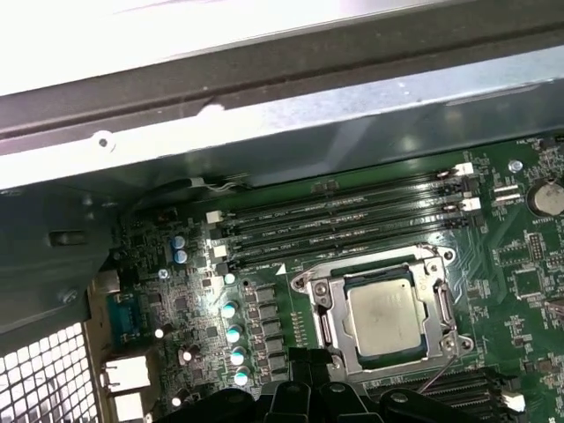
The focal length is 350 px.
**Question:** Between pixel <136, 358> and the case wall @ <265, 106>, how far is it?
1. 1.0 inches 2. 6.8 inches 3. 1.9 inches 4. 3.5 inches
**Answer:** 2

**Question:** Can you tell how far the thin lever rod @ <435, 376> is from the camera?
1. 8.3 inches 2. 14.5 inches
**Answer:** 1

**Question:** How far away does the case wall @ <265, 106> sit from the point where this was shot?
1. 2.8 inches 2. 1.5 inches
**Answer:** 1

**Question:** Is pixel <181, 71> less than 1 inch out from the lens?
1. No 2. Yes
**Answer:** 1

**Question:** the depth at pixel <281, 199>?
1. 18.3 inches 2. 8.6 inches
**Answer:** 2

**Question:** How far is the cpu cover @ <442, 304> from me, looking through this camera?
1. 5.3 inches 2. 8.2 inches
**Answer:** 2

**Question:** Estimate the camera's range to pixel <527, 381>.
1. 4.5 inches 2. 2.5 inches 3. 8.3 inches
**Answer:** 3

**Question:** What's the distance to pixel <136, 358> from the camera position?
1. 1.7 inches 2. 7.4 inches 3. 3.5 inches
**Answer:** 2

